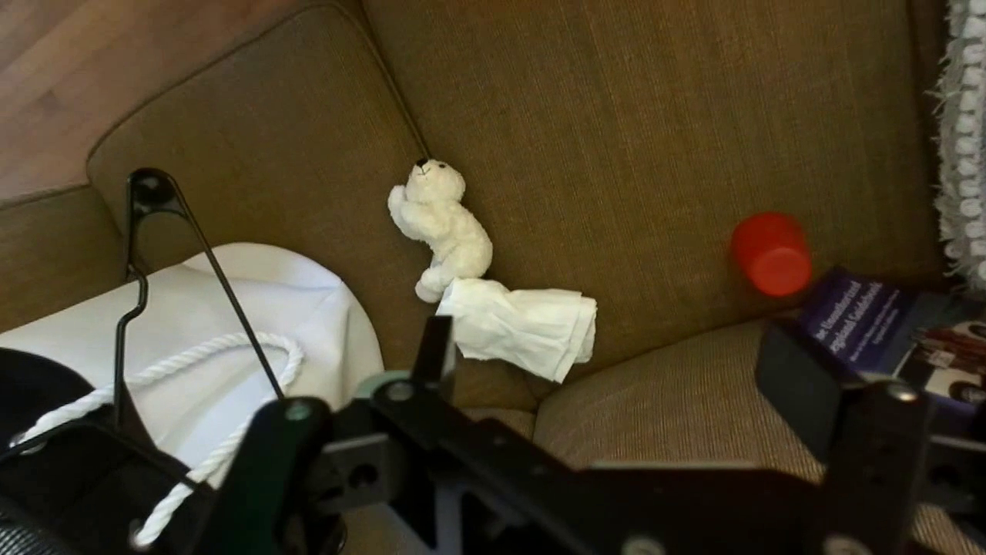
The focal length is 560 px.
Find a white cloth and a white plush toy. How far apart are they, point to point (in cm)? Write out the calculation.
White cloth: at (528, 328), depth ≈ 71.2 cm
White plush toy: at (429, 214), depth ≈ 69.4 cm
Difference in the image plane ≈ 18.8 cm
Depth difference = 71.2 - 69.4 = 1.8 cm
Total distance = sqrt(difference in the image plane^2 + depth difference^2) = sqrt(18.8^2 + 1.8^2) = 18.9 cm
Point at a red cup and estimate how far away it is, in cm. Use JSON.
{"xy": [768, 247], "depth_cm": 56.8}
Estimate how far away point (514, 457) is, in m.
0.09
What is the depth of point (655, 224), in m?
0.67
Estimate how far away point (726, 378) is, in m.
0.60
